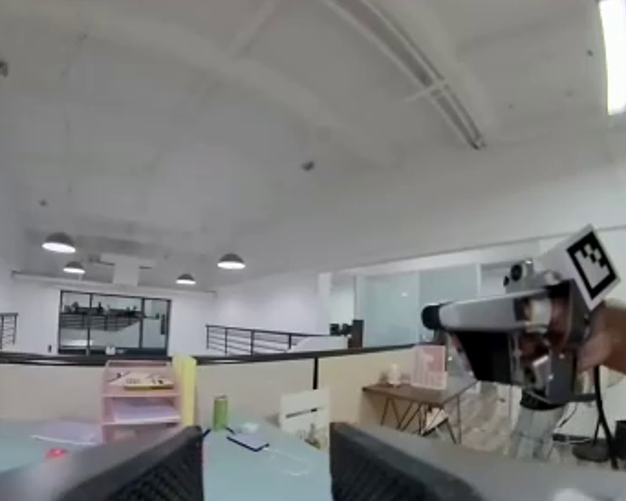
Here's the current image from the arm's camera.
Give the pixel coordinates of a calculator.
I can't answer that: there isn't a calculator in the photo.
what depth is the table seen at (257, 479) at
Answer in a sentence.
The image puts the table seen at (257, 479) at a depth of 2.0 ft.
